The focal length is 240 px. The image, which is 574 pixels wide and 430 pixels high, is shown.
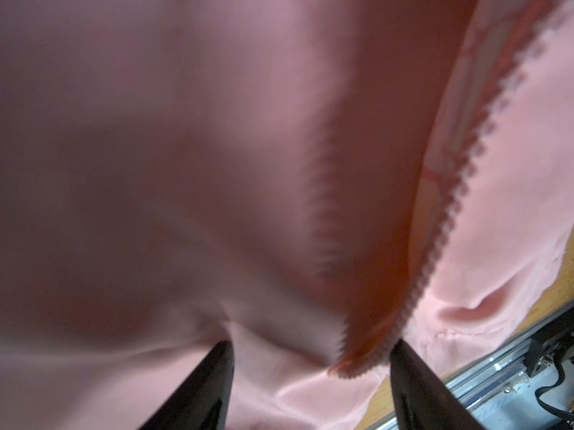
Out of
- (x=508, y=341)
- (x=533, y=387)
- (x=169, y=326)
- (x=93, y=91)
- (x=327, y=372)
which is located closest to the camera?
(x=93, y=91)

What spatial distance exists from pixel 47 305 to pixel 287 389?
0.088m

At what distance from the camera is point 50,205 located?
0.227 ft

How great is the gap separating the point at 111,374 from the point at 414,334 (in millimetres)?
121

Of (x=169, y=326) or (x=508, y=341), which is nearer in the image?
(x=169, y=326)

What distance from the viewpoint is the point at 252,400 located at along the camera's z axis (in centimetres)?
10.7

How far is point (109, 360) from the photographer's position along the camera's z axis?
8.8 cm

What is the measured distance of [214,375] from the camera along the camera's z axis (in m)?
0.073

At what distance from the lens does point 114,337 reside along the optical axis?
8.3 centimetres

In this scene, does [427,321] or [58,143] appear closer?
[58,143]

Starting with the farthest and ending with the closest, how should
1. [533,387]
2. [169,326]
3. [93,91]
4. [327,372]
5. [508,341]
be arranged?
1. [533,387]
2. [508,341]
3. [327,372]
4. [169,326]
5. [93,91]

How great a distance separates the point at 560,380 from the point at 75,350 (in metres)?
0.459

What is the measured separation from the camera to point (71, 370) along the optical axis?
0.086 meters

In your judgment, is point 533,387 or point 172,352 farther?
point 533,387

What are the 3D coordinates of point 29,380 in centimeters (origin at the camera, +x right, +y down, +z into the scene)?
(-8.1, 4.9, 8.4)

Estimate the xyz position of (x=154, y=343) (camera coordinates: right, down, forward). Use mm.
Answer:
(-45, 41, 87)

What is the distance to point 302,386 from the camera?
0.107m

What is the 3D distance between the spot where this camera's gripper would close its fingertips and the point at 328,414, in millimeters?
48

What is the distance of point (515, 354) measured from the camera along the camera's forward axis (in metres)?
0.227

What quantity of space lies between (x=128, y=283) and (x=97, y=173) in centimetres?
3.2

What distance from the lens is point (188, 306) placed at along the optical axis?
0.279 ft

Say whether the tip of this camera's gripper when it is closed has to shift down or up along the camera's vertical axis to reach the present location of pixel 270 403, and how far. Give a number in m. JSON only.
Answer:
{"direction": "down", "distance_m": 0.026}

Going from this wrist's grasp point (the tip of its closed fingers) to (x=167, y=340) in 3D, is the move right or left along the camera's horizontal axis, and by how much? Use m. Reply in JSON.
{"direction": "left", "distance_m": 0.050}

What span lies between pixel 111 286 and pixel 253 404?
76 mm

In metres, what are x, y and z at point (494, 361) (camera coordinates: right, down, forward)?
(0.206, 0.135, 0.218)

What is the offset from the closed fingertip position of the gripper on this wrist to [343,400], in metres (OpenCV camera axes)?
(0.020, 0.034, 0.024)

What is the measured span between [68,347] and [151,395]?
0.035 metres
